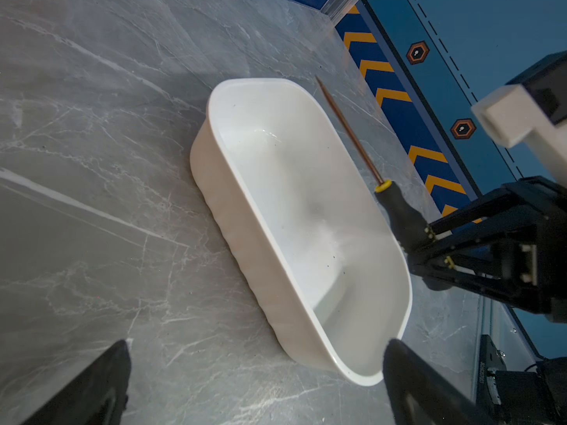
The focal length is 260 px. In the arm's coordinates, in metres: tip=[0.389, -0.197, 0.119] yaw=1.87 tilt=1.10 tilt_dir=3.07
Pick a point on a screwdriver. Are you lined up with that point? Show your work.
Screwdriver: pixel (412, 232)
Where the gripper would land if lowered straight down: (163, 362)
Gap right in the image ≈ 0.148 m
Gap up in the image ≈ 0.084 m
Image right, in the arm's axes = (cos(yaw), sin(yaw)) = (cos(1.87), sin(1.87)) = (-0.295, 0.956)
Image up, in the arm's axes = (-sin(yaw), cos(yaw)) = (-0.956, -0.295)
Move = gap right × image right + gap up × image up = 0.148 × (-0.295, 0.956) + 0.084 × (-0.956, -0.295) = (-0.124, 0.117) m
Target = tip + move = (0.389, -0.197) + (-0.124, 0.117) = (0.265, -0.080) m
Length of the move = √((-0.124)² + 0.117²) = 0.170 m
Lined up (within 0.02 m)? 0.170 ≥ 0.02, so no
